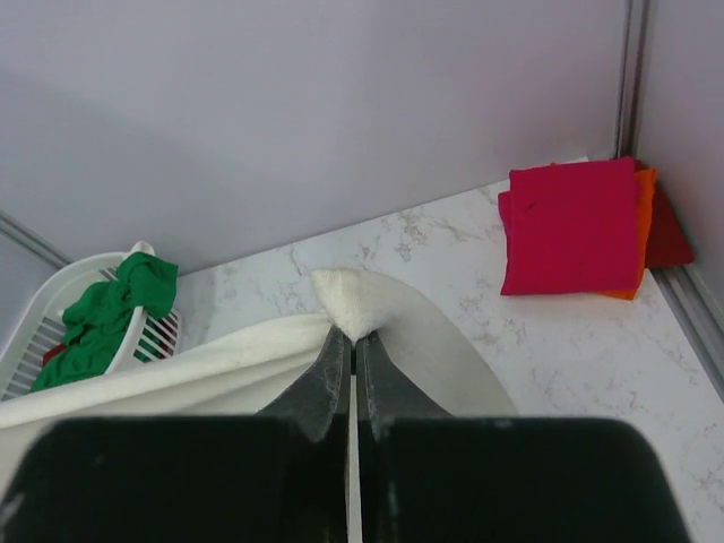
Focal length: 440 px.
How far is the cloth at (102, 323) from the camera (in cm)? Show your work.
True size ≈ 37.2 cm
Endpoints: (30, 389), (169, 263)
Size in the image = √((169 - 30)² + (389 - 263)²) = 188 px
Depth = focal length · true size / size in the image = 440 · 37.2 / 188 = 87.1 cm
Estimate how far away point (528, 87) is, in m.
0.712
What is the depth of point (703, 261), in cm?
62.2
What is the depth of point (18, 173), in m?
0.823
